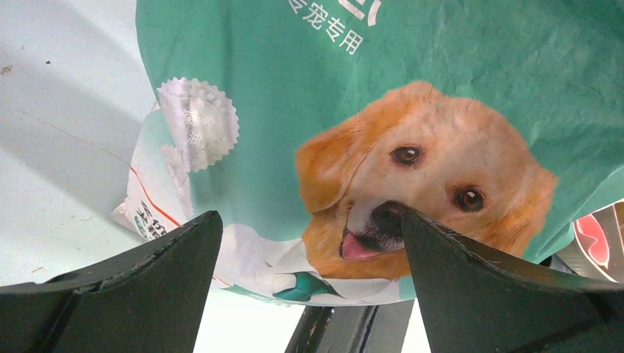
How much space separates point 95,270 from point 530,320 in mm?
100

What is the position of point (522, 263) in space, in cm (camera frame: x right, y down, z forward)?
(5.5, 2.3, 8.3)

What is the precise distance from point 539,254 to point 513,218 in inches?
0.85

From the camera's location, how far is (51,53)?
331mm

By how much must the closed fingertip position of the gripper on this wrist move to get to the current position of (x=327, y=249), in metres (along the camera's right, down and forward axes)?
(0.009, 0.018, 0.014)

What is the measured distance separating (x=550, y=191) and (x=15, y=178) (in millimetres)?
396

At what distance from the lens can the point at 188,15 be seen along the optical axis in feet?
0.36

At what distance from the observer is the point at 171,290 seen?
98 millimetres

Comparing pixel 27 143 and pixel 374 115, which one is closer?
pixel 374 115

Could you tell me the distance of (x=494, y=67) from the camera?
0.347ft

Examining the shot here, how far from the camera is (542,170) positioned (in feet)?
0.42

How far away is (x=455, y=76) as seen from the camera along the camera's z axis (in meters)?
0.11

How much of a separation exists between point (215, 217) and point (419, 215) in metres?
0.09

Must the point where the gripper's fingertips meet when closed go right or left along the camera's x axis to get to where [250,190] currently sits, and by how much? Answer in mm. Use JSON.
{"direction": "left", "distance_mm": 27}

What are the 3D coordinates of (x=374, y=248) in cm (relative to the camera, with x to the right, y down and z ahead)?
(3.0, 3.5, 15.7)

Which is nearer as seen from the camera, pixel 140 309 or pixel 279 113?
pixel 140 309

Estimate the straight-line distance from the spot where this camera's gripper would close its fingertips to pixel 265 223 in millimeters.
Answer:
24

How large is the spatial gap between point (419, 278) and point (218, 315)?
0.875ft

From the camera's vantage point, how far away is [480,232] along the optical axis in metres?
0.15

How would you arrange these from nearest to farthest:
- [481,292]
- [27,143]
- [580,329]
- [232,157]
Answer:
[580,329]
[481,292]
[232,157]
[27,143]

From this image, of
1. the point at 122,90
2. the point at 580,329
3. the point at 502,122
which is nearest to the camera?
the point at 580,329

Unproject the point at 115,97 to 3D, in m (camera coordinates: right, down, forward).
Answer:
(-0.221, -0.088, 0.348)

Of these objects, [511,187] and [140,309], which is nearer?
[140,309]

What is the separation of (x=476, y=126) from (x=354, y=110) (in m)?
0.04

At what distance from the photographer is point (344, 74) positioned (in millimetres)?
113

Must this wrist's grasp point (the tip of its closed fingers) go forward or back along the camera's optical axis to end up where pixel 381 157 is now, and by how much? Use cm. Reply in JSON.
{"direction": "back", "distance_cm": 2.0}

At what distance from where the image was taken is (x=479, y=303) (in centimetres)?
8.1
